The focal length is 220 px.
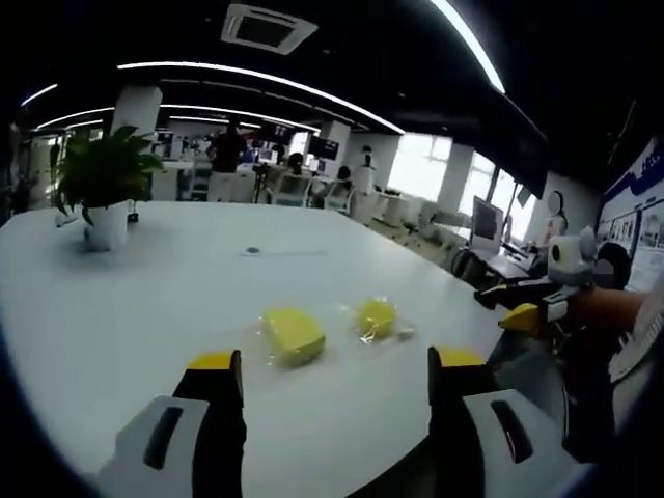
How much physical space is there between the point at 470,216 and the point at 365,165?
8.403 ft

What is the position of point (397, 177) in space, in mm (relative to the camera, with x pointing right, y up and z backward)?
(1665, 1906, -5539)

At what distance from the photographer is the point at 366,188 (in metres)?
3.745

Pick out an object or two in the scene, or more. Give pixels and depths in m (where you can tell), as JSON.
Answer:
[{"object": "green plant", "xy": [102, 171]}, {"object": "sleeve", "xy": [645, 330]}, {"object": "white pot", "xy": [107, 228]}, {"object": "round block", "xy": [377, 316], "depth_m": 0.399}, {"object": "square block", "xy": [294, 335], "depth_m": 0.300}, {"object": "white table", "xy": [125, 301]}]

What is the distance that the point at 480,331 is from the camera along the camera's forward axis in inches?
18.30

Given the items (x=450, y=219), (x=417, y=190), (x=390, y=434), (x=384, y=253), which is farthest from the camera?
(x=417, y=190)

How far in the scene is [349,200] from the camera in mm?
3527

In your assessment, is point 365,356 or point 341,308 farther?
point 341,308

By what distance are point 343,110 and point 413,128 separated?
1.925 metres

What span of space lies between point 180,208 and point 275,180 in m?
2.057

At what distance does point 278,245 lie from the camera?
69.2cm

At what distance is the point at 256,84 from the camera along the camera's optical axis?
3.842m

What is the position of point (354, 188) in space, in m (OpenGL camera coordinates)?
(0.290, 0.957, -3.381)

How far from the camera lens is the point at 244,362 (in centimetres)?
26.8

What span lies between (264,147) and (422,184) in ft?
12.509

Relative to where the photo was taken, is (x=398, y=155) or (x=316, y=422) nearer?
(x=316, y=422)

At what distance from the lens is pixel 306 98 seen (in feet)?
15.127

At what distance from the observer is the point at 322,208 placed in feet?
11.159
